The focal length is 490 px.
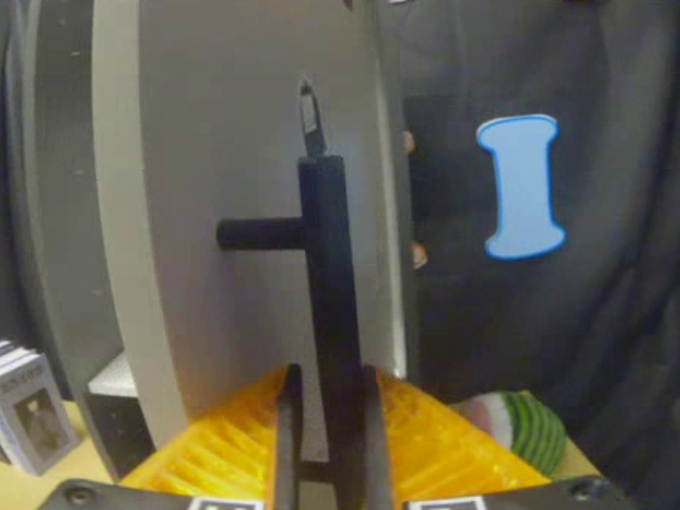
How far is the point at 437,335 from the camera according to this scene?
3.135 ft

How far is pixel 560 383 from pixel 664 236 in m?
0.408

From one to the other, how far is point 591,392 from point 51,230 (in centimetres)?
105.2

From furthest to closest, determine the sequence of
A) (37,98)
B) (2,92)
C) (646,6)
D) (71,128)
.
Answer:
(2,92) → (646,6) → (71,128) → (37,98)

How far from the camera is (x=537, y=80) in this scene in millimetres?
784

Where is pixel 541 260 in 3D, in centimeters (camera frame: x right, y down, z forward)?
(38.0, 2.2, 86.8)

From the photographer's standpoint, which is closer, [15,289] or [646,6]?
[646,6]

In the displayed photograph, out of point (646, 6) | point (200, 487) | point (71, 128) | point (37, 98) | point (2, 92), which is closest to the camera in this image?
point (200, 487)

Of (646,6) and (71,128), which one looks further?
(646,6)

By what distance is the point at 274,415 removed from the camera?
0.120m

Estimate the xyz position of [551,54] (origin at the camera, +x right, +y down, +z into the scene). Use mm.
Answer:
(398, -411, 764)

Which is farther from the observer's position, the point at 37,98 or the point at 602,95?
the point at 602,95

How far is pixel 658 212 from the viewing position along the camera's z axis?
80.3 cm

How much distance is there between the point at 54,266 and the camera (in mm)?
451

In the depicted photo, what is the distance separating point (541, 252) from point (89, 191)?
0.761 meters

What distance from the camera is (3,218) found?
950 mm

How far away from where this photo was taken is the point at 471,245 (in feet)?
2.924

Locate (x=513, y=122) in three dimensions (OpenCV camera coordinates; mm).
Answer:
(317, -267, 811)

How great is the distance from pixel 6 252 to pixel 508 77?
1177mm

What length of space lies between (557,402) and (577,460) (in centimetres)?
34.4

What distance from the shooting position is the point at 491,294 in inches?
35.72

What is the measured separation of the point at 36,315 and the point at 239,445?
1134 mm

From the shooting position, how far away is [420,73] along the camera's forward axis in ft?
2.730
